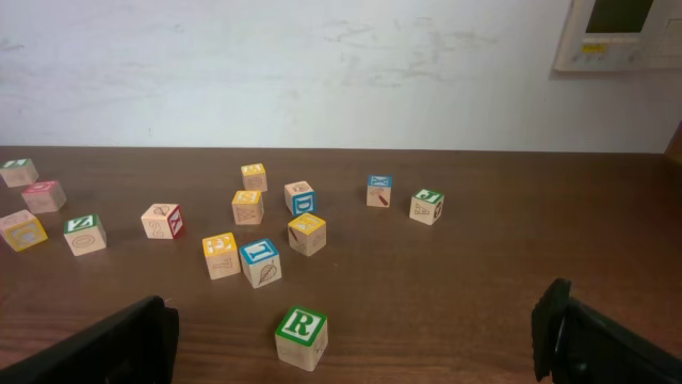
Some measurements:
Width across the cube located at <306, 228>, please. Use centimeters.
3.9 cm
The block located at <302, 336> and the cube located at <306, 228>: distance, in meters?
0.131 m
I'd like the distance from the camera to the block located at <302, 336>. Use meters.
0.251 m
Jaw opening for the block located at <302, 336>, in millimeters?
39 mm
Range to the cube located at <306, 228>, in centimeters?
36.4 cm
